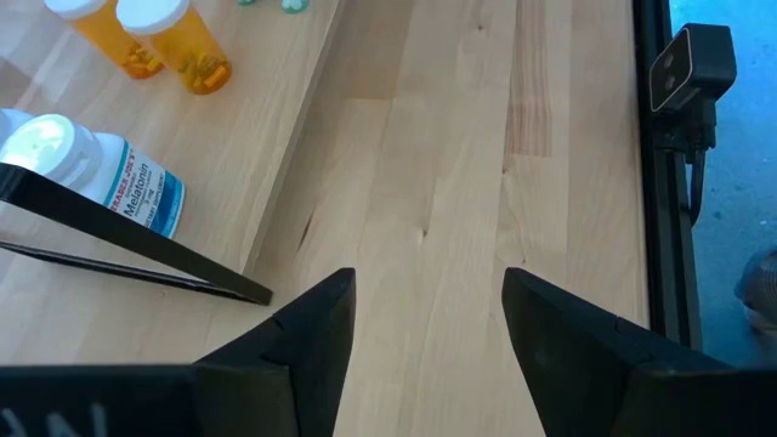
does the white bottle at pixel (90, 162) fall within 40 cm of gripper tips yes
